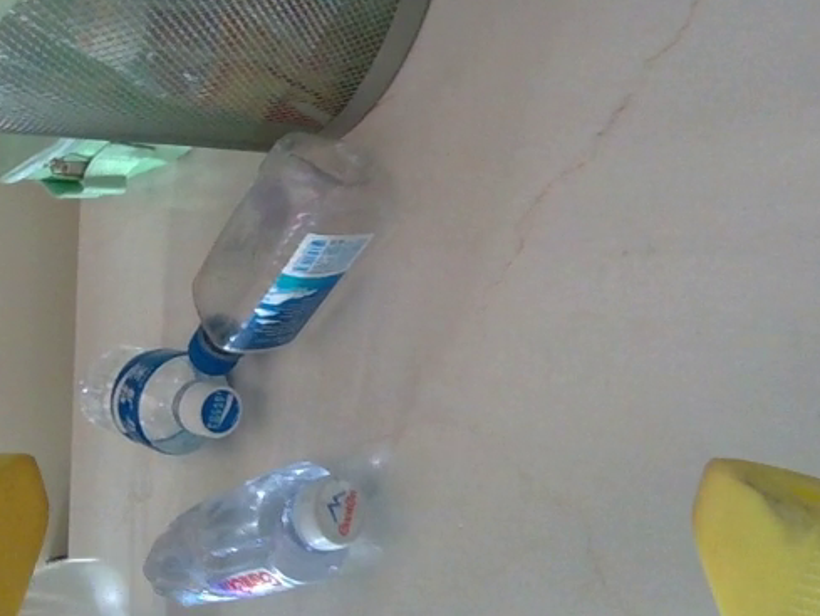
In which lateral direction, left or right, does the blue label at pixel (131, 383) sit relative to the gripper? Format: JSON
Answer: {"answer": "left"}
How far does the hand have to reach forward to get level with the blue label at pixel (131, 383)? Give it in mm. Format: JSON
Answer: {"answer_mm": 251}
